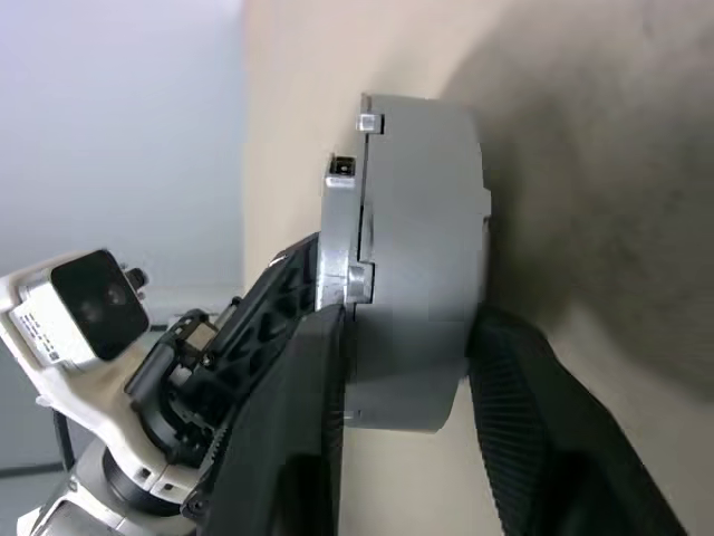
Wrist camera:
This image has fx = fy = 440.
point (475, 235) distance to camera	8.5 centimeters.
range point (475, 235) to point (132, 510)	18.5 centimeters.
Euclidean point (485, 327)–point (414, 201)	2.8 centimeters.
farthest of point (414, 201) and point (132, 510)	Point (132, 510).
